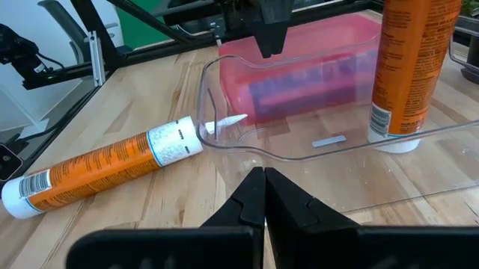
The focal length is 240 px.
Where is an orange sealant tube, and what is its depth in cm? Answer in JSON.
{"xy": [40, 191], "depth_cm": 25.5}
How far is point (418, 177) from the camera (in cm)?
22.3
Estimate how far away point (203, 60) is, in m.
0.598
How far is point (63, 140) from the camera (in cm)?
42.0
